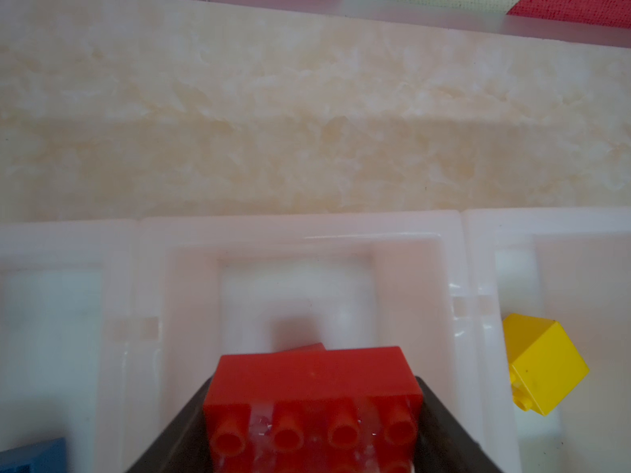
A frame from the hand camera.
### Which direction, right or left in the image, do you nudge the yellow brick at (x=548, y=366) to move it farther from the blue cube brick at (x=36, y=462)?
Right.

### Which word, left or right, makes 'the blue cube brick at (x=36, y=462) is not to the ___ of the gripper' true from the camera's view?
Right.

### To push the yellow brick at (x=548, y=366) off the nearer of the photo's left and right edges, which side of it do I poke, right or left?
Left.

